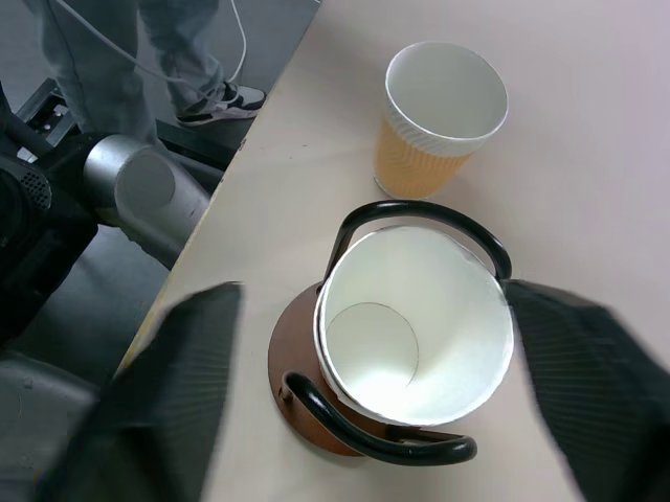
Relative to the camera, the spot at (398, 238) sits at a depth of 7.0 in.
Relative to the camera, the spot at (105, 294) sits at a depth of 44.6 in.
Relative to the camera, the spot at (472, 151) sits at a depth of 9.3 in.
